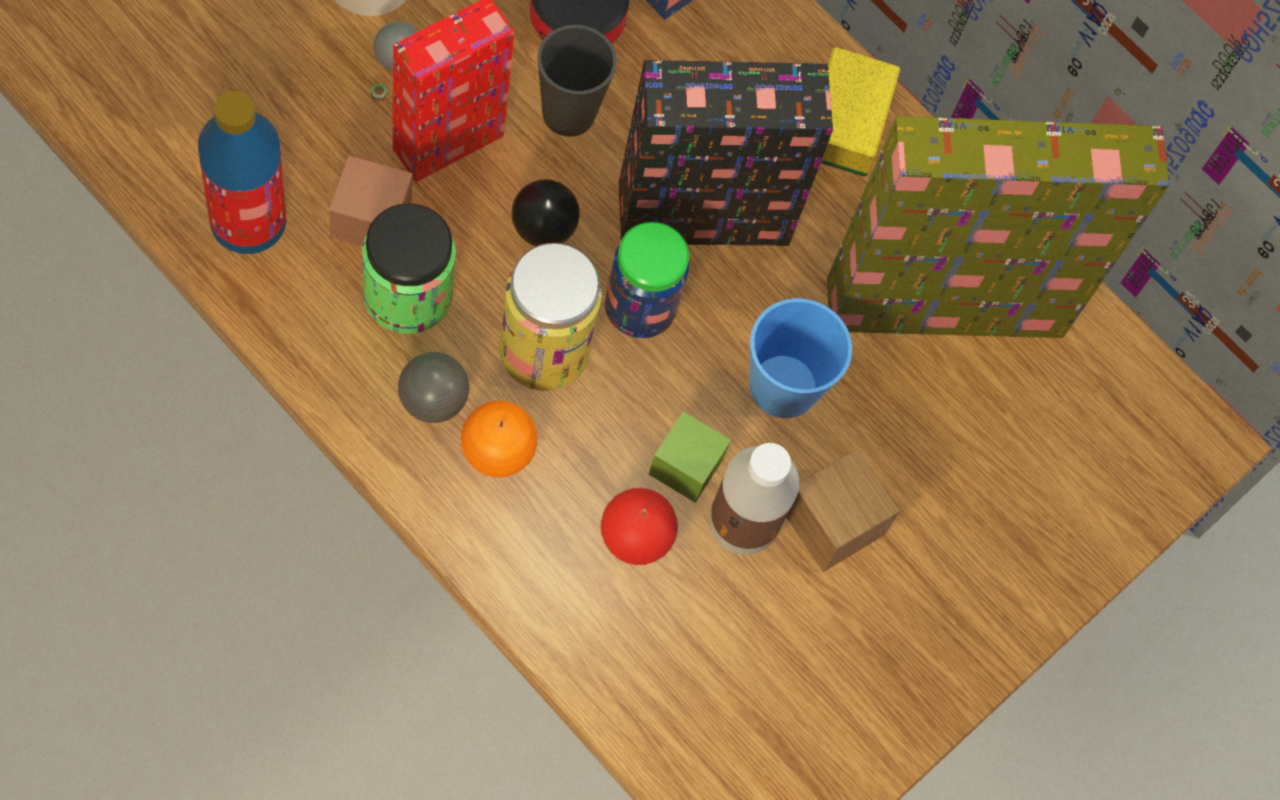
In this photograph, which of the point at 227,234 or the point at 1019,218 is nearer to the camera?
the point at 1019,218

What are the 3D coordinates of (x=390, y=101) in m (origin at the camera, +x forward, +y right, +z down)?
(1.906, -0.212, -0.254)

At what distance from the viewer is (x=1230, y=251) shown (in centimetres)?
215.6

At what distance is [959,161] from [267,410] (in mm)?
1096

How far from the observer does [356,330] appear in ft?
5.98

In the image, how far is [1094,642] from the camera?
2.49m

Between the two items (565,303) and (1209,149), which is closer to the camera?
(565,303)

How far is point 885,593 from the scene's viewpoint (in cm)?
178.7

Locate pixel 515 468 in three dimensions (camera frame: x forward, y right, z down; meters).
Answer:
(1.757, -0.097, 0.054)

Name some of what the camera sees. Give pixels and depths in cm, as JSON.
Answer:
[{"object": "cube", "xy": [841, 510], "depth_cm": 174.4}, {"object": "box", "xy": [725, 149], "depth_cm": 173.1}]

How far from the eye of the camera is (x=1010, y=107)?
229.4 cm

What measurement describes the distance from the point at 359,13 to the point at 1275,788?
1.31m

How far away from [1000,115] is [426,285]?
809 millimetres

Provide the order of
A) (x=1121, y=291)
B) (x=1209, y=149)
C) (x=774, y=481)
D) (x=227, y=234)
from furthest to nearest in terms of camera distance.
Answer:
1. (x=1121, y=291)
2. (x=1209, y=149)
3. (x=227, y=234)
4. (x=774, y=481)

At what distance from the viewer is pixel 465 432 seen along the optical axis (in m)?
1.76

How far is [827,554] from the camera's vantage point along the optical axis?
1758 mm

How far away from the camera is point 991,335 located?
1.88 meters

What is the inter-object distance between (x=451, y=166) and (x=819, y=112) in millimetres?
345
